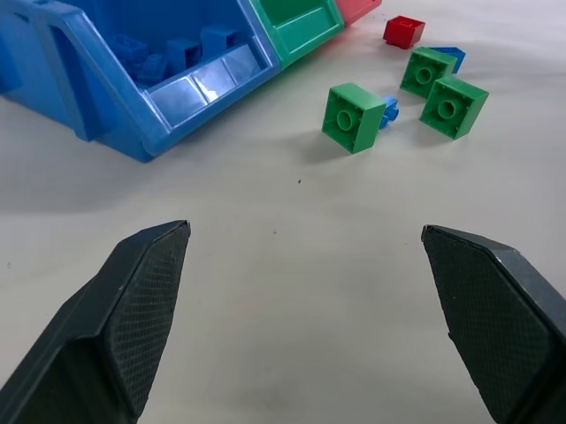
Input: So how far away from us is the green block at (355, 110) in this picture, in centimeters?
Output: around 21.1 cm
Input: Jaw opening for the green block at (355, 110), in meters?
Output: around 0.035 m
